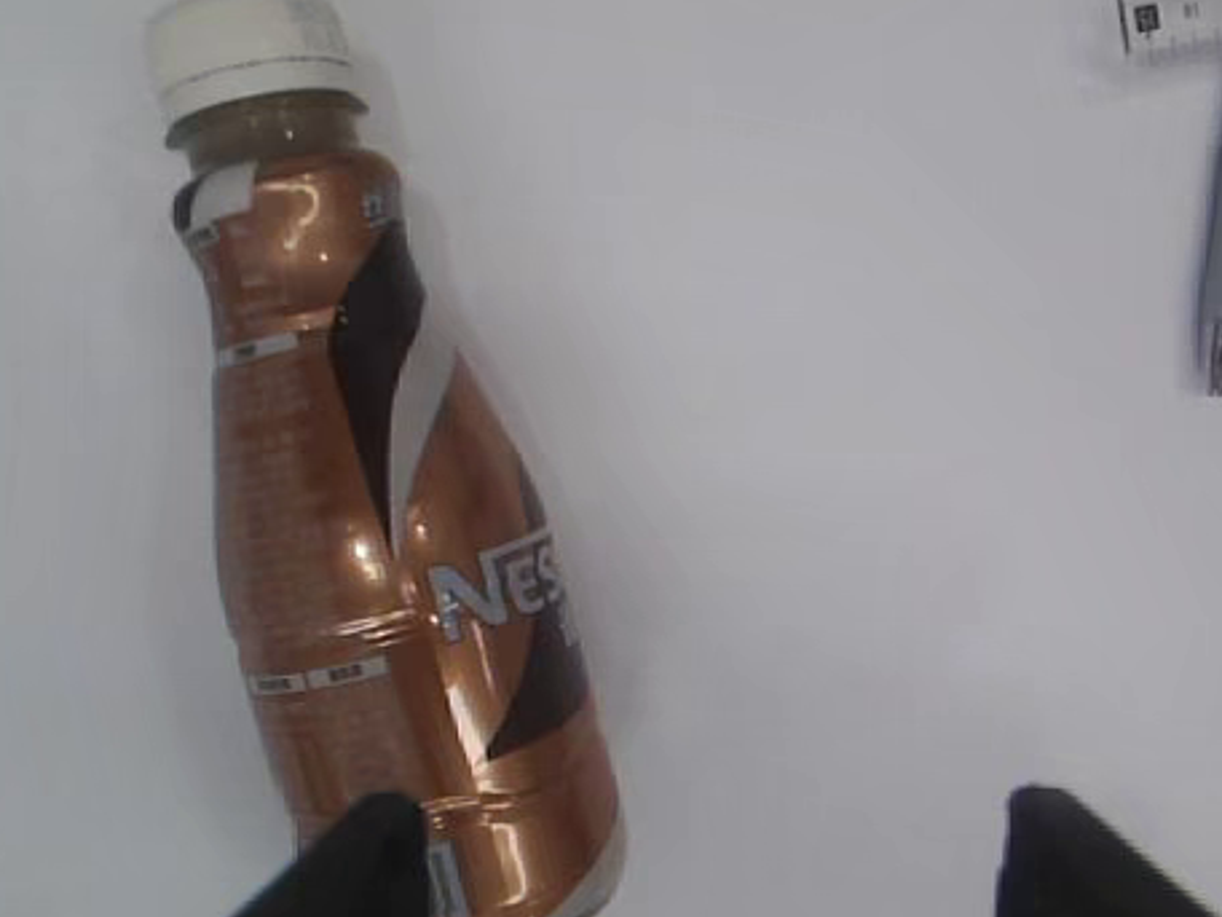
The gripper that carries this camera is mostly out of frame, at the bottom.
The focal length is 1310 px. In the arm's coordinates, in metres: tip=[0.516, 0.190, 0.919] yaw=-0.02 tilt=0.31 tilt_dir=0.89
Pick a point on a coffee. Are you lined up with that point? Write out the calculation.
Coffee: pixel (384, 513)
Where the gripper would land: (585, 636)
Offset right in the image ≈ -0.033 m
Offset up in the image ≈ 0.023 m
Image right, in the arm's axes = (cos(yaw), sin(yaw)) = (cos(-0.02), sin(-0.02)) = (1.000, -0.020)
Image up, in the arm's axes = (-sin(yaw), cos(yaw)) = (0.020, 1.000)
Move = offset right × image right + offset up × image up = -0.033 × (1.000, -0.020) + 0.023 × (0.020, 1.000) = (-0.033, 0.024) m
Target = tip + move = (0.516, 0.190) + (-0.033, 0.024) = (0.483, 0.214) m
Length of the move = √((-0.033)² + 0.024²) = 0.041 m
Lined up (within 0.02 m)? 0.041 ≥ 0.02, so no
